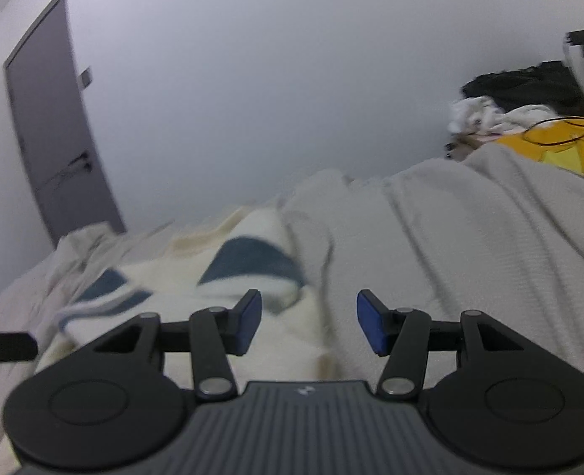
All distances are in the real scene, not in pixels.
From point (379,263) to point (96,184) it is 165 centimeters.
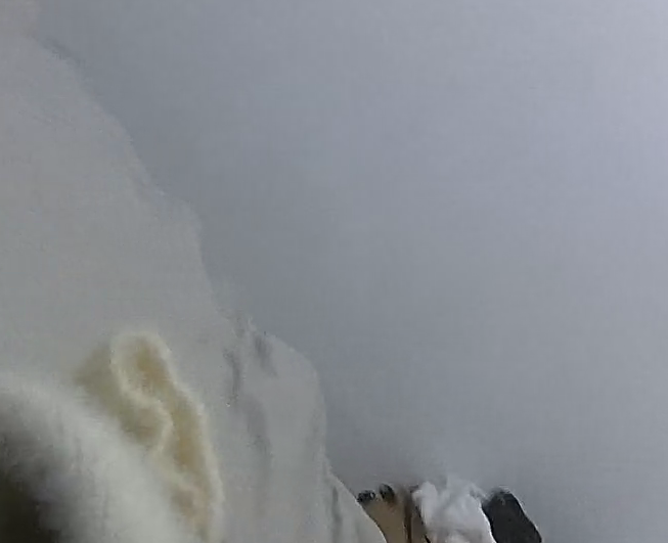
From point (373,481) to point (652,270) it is 65 centimeters.
